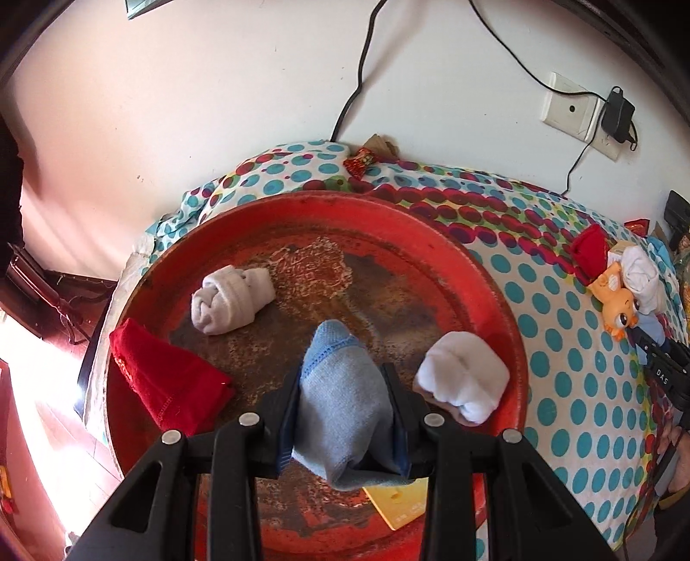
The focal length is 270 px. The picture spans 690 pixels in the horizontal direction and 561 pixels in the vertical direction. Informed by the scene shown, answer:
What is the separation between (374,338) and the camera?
200mm

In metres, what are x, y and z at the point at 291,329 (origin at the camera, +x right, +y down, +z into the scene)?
(-0.039, 0.025, 0.208)

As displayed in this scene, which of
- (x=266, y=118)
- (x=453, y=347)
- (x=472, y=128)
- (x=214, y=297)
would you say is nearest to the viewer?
(x=453, y=347)

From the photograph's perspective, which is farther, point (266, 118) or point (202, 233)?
point (266, 118)

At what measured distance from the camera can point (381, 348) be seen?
0.642ft

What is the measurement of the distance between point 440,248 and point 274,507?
9.36 inches

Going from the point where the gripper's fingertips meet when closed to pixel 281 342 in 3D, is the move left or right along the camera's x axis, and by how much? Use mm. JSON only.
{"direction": "left", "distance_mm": 46}

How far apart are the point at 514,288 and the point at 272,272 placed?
234mm

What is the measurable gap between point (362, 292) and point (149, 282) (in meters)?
0.196

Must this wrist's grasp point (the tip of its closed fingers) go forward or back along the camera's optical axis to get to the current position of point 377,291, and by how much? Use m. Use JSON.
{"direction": "forward", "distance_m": 0.092}

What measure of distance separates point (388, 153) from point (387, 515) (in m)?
0.398

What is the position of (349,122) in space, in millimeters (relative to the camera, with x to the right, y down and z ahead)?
(11, -243, 309)

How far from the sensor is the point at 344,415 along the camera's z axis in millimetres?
84

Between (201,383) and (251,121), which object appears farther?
(251,121)

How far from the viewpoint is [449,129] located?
287mm

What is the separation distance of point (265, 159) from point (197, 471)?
1.146 ft

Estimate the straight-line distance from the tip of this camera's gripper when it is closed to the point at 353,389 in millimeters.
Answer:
41

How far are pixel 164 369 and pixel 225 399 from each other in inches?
1.85

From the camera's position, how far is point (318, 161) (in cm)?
29.8

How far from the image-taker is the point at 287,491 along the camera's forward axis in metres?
0.141

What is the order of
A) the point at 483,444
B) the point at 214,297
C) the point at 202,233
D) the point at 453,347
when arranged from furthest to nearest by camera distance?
1. the point at 202,233
2. the point at 214,297
3. the point at 453,347
4. the point at 483,444

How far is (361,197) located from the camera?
0.232 meters

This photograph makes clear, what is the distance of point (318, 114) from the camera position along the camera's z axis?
0.993 ft

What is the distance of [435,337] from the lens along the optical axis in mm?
198

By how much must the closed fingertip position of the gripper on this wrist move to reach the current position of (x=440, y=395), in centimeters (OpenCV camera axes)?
(6.1, 2.4, 1.5)

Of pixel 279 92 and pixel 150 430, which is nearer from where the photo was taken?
pixel 150 430

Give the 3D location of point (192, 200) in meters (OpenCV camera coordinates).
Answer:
(-0.272, -0.179, 0.409)
